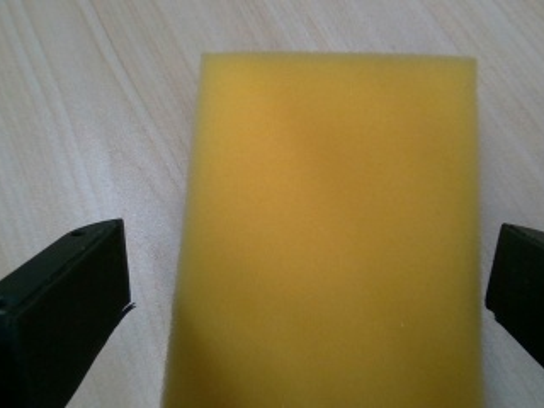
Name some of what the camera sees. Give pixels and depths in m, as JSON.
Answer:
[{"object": "yellow sponge", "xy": [330, 230], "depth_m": 0.082}]

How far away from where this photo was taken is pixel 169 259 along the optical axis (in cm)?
11.9

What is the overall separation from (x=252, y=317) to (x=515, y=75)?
116mm

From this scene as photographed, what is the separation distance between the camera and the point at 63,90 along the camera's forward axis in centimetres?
13.4

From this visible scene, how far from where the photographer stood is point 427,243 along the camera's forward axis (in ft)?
0.29

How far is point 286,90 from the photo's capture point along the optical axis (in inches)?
3.78

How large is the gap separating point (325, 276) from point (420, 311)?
0.070ft

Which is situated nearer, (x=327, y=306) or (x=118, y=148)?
(x=327, y=306)

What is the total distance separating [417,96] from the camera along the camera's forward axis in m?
0.09

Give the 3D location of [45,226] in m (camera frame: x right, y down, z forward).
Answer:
(-0.078, 0.008, 0.125)

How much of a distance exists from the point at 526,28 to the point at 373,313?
114mm

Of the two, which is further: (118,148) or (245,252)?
(118,148)

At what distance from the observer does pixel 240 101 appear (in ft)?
0.32

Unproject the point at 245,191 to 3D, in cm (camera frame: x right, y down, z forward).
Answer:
(-0.6, -0.3, 8.6)

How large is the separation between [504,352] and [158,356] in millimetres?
103

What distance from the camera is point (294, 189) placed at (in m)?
0.09

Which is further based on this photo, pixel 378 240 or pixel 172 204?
pixel 172 204

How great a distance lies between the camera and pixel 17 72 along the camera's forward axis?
13.7cm
